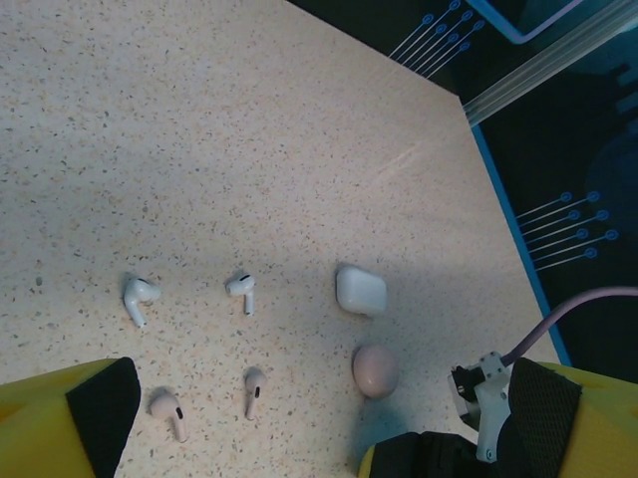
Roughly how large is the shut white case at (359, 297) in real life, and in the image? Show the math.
Real span: about 4.4 cm
Edge pixels: (357, 314), (364, 270)
Span in the image = sqrt((364 - 357)^2 + (314 - 270)^2) = 45 px
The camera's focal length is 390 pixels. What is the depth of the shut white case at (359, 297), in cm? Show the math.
Distance from the camera = focal length * real span / span in the image = 390 * 4.4 / 45 = 38.1 cm
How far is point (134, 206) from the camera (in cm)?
28.7
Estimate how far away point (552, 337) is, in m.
0.682
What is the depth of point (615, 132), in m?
0.660
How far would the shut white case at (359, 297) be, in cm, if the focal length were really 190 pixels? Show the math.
Distance from the camera = focal length * real span / span in the image = 190 * 4.4 / 45 = 18.6 cm
